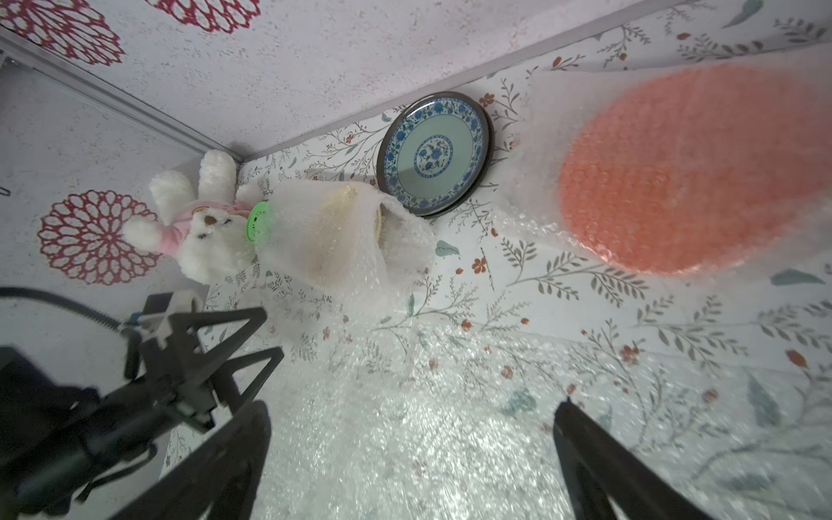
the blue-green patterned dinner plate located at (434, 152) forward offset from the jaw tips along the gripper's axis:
32.2 cm
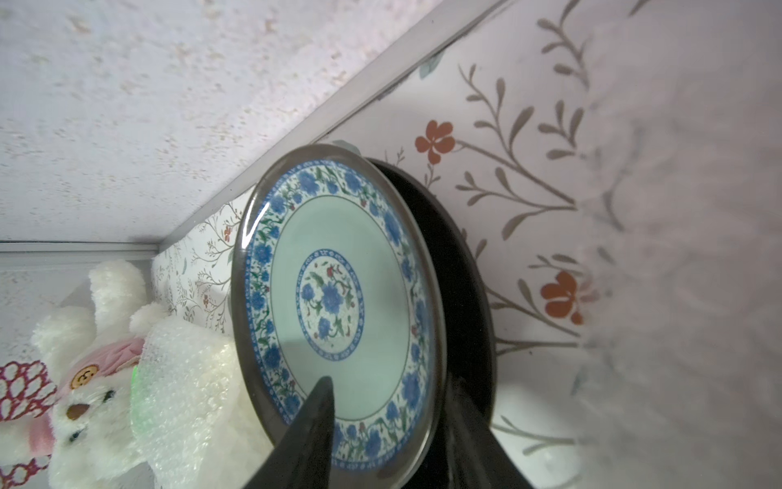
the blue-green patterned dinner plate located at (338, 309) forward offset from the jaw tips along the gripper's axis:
5.2 cm
